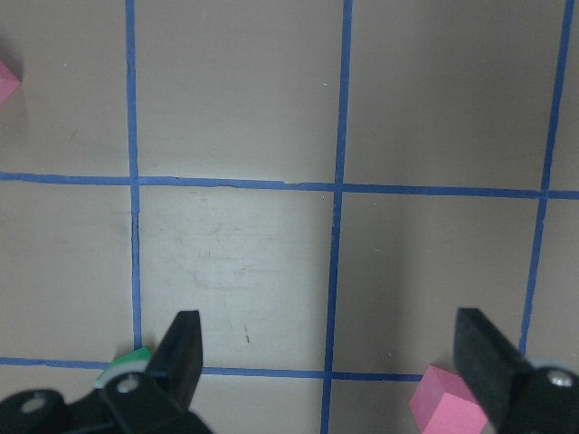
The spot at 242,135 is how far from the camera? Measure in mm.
~484 mm
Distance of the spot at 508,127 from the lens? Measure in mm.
~480 mm
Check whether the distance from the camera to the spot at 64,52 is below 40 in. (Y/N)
Y
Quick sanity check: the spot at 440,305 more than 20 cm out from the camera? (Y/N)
Y
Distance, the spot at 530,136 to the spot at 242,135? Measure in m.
~0.329 m
